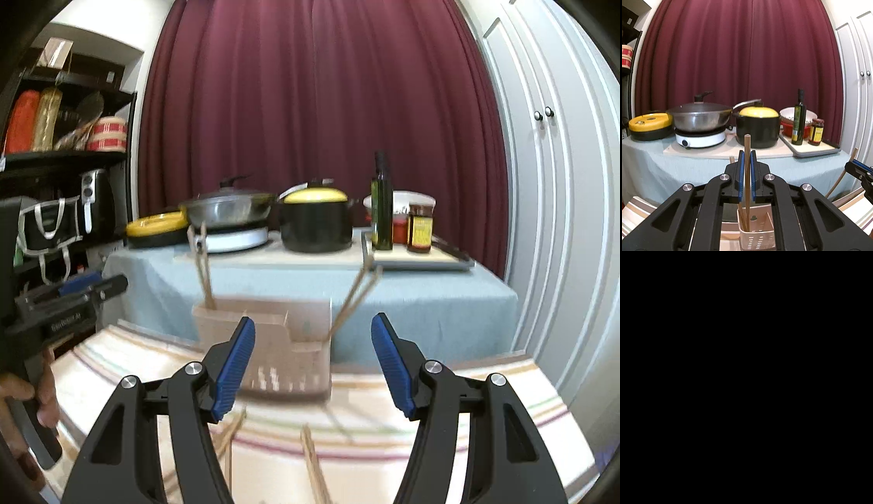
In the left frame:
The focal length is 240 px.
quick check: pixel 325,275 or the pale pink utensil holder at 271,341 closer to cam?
The pale pink utensil holder at 271,341
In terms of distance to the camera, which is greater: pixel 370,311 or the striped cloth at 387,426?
Pixel 370,311
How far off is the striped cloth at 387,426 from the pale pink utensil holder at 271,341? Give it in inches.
7.7 in
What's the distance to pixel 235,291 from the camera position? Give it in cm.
55.2 cm
